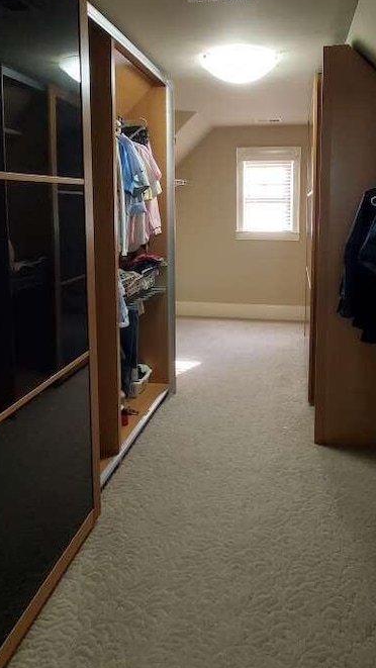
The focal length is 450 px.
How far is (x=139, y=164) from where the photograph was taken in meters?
2.50

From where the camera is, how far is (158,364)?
3.45 m

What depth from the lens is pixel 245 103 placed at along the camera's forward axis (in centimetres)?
388

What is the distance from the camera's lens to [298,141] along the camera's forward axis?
15.7ft

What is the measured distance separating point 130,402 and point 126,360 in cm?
32

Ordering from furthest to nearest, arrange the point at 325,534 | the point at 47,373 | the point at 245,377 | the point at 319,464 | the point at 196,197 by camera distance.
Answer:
1. the point at 196,197
2. the point at 245,377
3. the point at 319,464
4. the point at 325,534
5. the point at 47,373

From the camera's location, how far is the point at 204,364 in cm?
414

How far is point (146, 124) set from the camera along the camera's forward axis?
2.82 meters

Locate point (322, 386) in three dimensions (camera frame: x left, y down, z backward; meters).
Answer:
(-0.79, 0.28, -2.67)

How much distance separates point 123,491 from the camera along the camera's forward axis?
97.2 inches

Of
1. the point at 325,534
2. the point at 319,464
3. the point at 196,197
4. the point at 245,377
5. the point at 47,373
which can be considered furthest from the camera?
the point at 196,197

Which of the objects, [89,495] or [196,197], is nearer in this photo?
[89,495]

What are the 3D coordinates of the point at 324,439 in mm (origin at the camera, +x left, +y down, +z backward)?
(-812, 583, -2764)

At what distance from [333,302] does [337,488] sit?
0.93 metres

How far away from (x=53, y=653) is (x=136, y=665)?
0.90 ft

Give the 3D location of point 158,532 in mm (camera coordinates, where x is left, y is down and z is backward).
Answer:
(113, 815, -2189)

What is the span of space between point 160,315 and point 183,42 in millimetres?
1796

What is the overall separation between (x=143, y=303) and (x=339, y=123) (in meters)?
1.71

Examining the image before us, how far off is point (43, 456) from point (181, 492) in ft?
2.96

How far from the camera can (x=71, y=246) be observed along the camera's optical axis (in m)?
1.77

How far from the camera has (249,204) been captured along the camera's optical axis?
5.16 m

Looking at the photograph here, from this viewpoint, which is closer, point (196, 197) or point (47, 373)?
point (47, 373)
